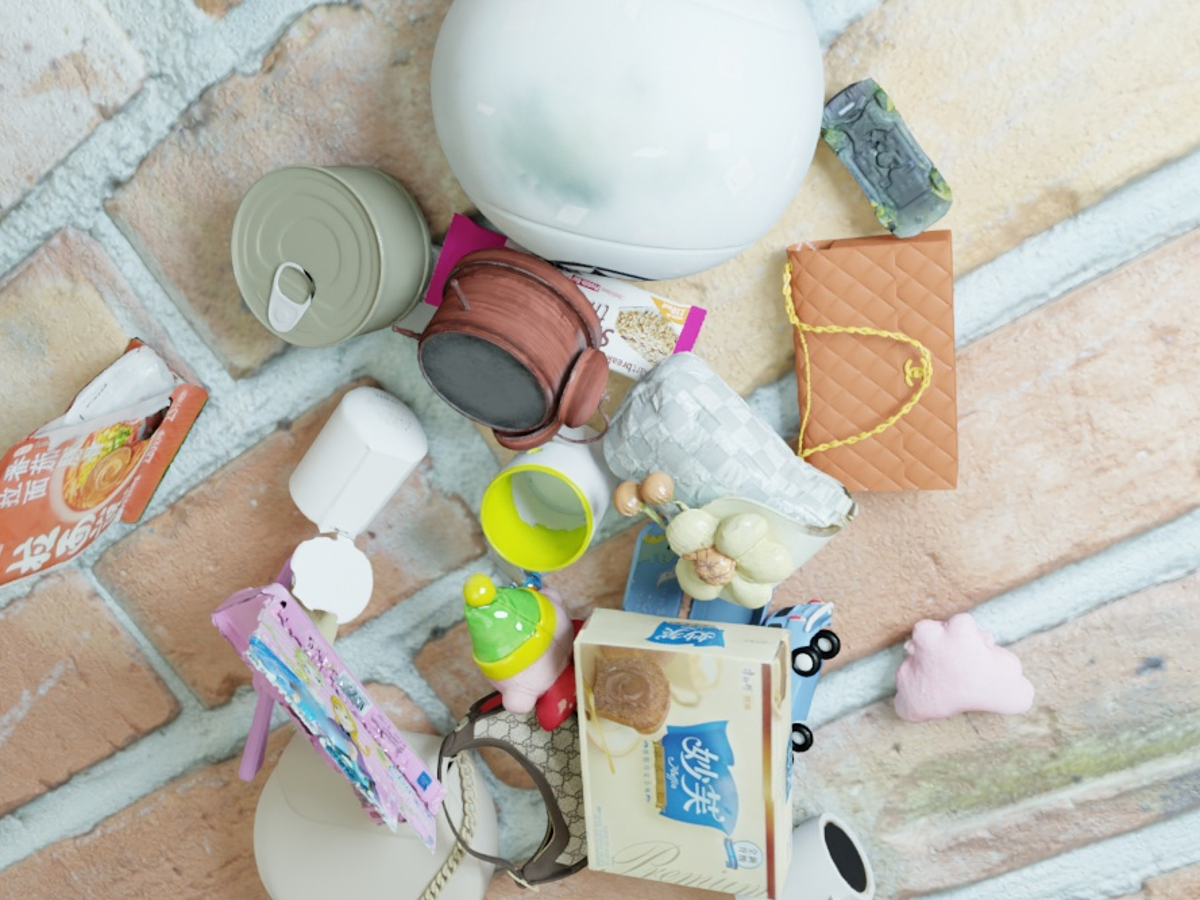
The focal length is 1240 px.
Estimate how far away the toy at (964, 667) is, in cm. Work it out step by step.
Opposite edges: (896, 686), (1033, 687)
True size ≈ 10.2 cm
Size in the image = √((1033 - 896)² + (687 - 686)²) = 137 px
Distance = focal length × true size / size in the image = 1240 × 10.2 / 137 = 92.3 cm
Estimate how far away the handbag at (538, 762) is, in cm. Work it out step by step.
Opposite edges: (496, 694), (497, 868)
True size ≈ 14.4 cm
Size in the image = √((497 - 496)² + (868 - 694)²) = 174 px
Distance = focal length × true size / size in the image = 1240 × 14.4 / 174 = 102.6 cm
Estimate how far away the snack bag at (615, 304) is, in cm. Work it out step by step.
Opposite edges: (439, 250), (692, 350)
True size ≈ 19.7 cm
Size in the image = √((692 - 439)² + (350 - 250)²) = 272 px
Distance = focal length × true size / size in the image = 1240 × 19.7 / 272 = 89.8 cm
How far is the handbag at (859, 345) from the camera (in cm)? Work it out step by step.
Opposite edges: (865, 237), (875, 492)
True size ≈ 17.5 cm
Size in the image = √((875 - 865)² + (492 - 237)²) = 255 px
Distance = focal length × true size / size in the image = 1240 × 17.5 / 255 = 85.1 cm
